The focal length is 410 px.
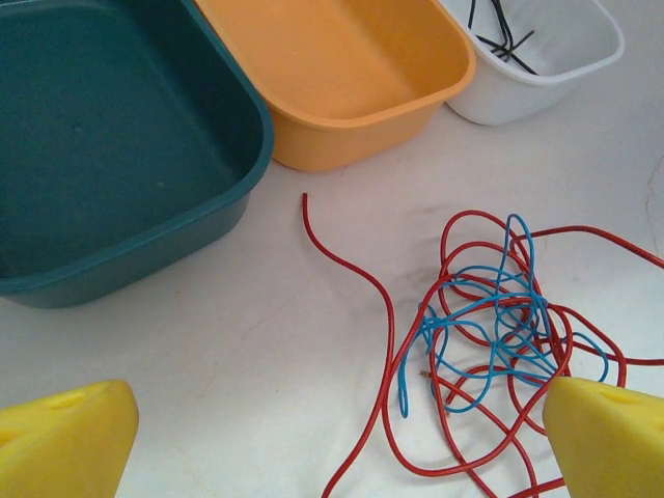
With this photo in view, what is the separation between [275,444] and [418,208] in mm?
179

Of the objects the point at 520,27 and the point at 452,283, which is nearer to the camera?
the point at 452,283

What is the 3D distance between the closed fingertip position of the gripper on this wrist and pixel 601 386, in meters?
0.06

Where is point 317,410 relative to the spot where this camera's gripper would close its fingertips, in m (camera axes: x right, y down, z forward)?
(-0.009, 0.052, 0.125)

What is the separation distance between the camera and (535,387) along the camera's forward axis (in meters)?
0.26

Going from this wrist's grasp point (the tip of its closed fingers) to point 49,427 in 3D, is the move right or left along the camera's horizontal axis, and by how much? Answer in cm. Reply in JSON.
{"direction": "left", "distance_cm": 5.0}

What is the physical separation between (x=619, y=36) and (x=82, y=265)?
1.372 ft

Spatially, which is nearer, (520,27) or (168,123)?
(168,123)

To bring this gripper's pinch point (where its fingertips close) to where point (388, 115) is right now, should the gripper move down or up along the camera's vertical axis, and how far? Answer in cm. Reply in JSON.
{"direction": "up", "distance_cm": 11.0}

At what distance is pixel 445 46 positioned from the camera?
0.29m

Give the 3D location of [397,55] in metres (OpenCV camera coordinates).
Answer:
(0.053, -0.157, 0.330)

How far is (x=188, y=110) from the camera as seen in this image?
0.893ft

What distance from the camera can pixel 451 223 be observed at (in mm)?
264

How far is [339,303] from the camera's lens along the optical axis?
24.7 centimetres

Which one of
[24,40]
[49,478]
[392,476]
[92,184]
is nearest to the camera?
[49,478]

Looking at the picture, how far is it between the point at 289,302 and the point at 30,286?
0.13m

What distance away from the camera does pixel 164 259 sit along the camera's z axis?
0.21m

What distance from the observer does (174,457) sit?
19.5 cm

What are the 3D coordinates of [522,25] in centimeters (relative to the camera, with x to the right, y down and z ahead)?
(18.7, -22.0, 39.9)

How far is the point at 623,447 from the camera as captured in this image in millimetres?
69

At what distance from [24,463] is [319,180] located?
0.772ft

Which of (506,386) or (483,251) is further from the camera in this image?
(483,251)

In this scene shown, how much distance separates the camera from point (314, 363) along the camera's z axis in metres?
0.23

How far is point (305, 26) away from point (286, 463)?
1.059 feet

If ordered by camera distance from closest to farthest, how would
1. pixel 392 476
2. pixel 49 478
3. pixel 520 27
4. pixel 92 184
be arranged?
pixel 49 478, pixel 392 476, pixel 92 184, pixel 520 27

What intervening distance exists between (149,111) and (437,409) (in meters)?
0.26

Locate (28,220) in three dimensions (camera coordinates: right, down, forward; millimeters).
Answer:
(-166, -15, 221)
